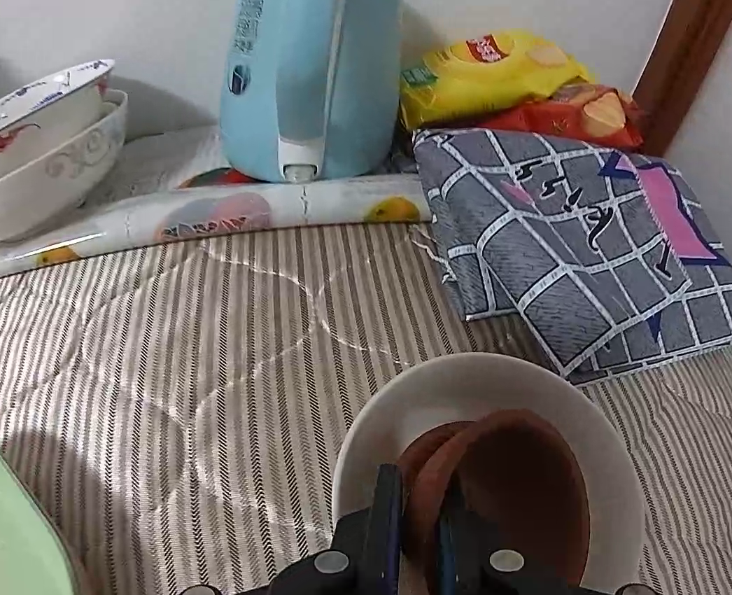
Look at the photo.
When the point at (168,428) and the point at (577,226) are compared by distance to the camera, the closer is the point at (168,428).
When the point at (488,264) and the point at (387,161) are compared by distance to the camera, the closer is the point at (488,264).
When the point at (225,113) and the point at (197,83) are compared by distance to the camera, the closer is the point at (225,113).
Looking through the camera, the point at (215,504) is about 17.4 cm away.
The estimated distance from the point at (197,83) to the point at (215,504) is 39.3 cm.
